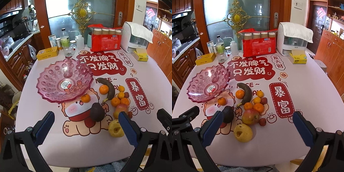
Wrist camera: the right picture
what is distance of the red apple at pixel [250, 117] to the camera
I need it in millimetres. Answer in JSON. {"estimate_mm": 286}
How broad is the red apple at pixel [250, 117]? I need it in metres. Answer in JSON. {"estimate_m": 0.060}
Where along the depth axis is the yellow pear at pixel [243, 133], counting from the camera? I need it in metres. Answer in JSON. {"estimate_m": 0.250}
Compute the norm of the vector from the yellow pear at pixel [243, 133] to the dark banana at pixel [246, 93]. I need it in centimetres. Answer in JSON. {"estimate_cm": 19.0}
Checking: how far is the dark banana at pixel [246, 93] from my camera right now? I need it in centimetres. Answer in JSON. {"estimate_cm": 39.5}
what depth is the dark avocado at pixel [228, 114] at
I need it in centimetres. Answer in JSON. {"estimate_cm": 30.5}
